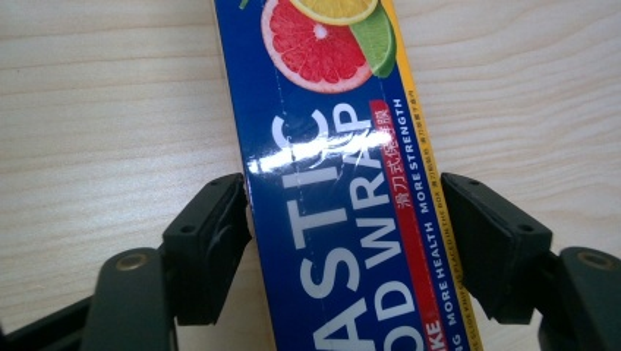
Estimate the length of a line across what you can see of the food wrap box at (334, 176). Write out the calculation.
Real size ≈ 4.5 cm
Edges: (249, 193), (433, 158)
Size in the image = √((433 − 249)² + (193 − 158)²) = 187 px
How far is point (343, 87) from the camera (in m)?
0.077
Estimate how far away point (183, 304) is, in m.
0.069
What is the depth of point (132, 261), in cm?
6.3
